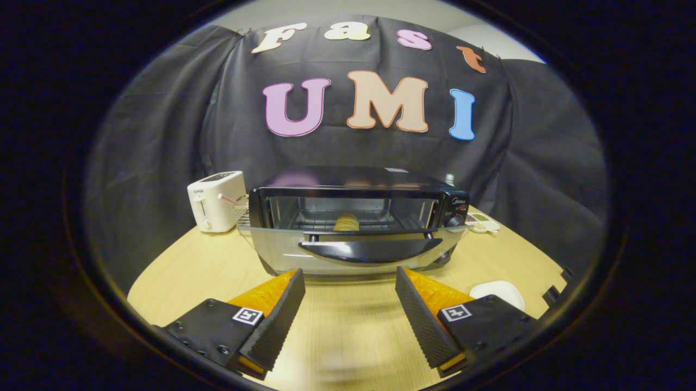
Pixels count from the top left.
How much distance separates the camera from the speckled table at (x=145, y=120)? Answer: The camera can't see the speckled table from here.
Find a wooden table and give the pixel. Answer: (x=348, y=331)
